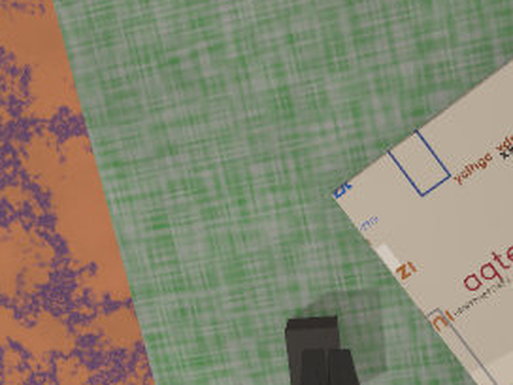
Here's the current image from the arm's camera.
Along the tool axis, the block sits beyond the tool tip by 0.140 metres.
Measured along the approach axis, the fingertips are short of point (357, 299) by 0.159 metres.
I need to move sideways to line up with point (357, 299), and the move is 0.030 metres right.
